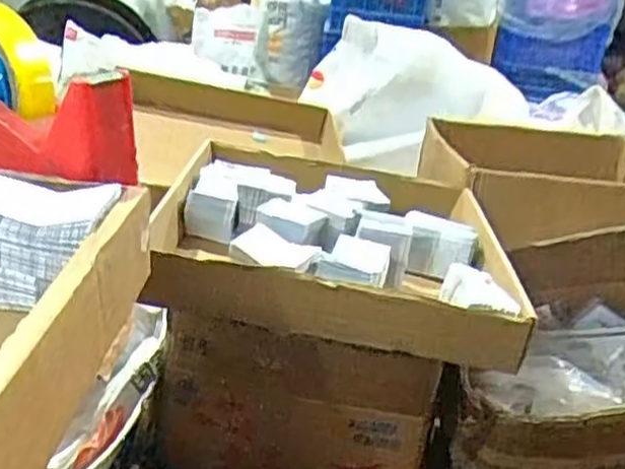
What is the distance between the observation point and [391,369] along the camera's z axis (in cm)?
78.9

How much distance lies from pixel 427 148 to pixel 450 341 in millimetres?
559

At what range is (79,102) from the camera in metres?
0.41

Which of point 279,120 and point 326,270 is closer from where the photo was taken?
point 326,270

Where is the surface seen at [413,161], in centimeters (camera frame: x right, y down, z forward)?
(21.0, -15.1, 154.9)

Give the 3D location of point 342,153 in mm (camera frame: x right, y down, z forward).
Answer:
(58, -158, 1447)

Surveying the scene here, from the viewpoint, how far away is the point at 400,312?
2.164 feet

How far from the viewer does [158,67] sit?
1.62 meters

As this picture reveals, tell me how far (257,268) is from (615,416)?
381mm

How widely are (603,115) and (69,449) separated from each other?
1187 mm

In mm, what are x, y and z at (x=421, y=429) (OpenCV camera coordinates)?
(118, 213, 810)

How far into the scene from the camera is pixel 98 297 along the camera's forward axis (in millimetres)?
334

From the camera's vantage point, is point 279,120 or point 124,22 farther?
point 124,22

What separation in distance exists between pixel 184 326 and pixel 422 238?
28.0cm

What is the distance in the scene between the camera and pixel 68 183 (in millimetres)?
402

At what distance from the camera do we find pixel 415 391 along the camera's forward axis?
31.94 inches

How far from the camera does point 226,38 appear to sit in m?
2.54

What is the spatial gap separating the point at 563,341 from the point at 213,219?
1.592ft

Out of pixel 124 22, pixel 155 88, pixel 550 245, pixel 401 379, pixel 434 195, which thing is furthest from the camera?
pixel 124 22

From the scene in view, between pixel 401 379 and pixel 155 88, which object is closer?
pixel 401 379

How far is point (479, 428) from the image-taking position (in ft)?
2.58

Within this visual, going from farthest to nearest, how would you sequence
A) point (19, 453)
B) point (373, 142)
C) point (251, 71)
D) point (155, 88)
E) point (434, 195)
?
point (251, 71) → point (373, 142) → point (155, 88) → point (434, 195) → point (19, 453)

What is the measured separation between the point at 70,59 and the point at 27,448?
1.55 metres
